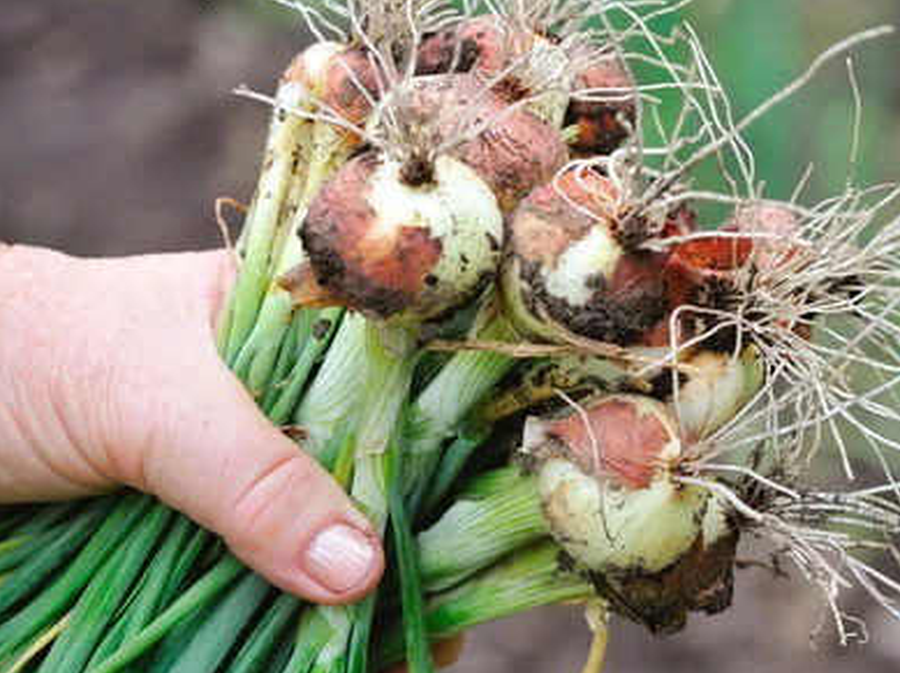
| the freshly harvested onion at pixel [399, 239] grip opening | 4.3 cm |
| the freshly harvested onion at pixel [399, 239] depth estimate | 40.4 cm |
